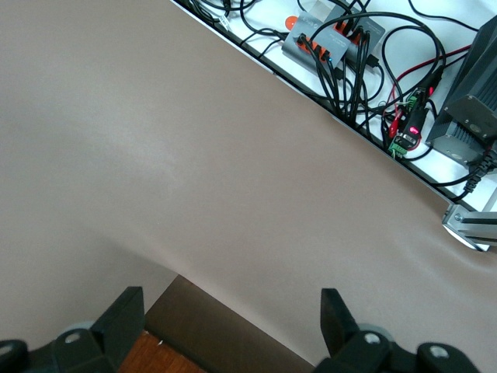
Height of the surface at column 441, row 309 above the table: 0 centimetres
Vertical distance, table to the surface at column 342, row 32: 3 centimetres
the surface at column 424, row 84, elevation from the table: 2 centimetres
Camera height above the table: 48 centimetres
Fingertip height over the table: 31 centimetres
